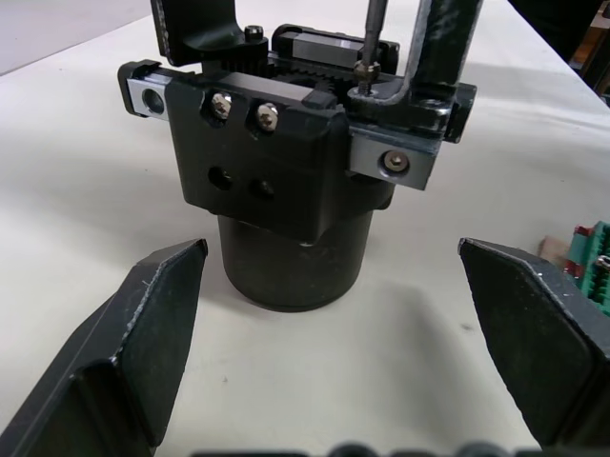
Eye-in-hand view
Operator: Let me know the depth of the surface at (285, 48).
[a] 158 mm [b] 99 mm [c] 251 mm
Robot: [b] 99 mm
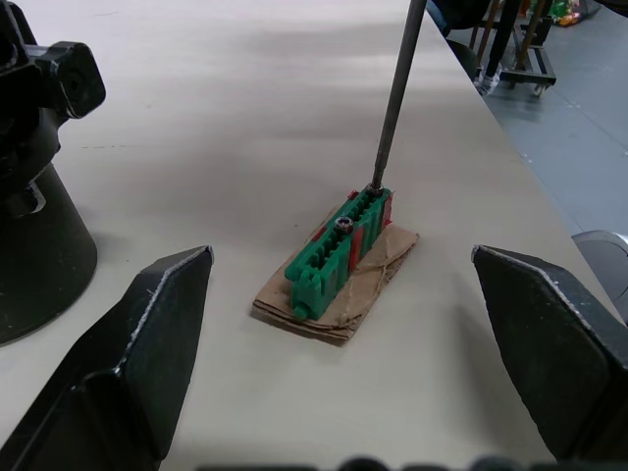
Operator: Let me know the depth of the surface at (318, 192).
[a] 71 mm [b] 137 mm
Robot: [b] 137 mm
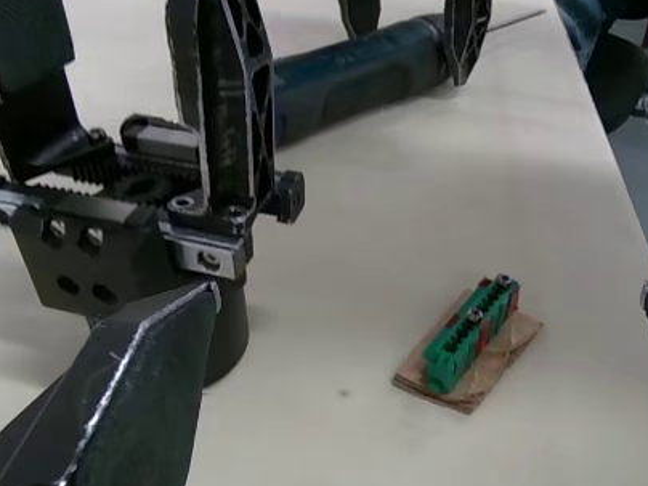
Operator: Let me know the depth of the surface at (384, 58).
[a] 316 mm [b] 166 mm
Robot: [a] 316 mm
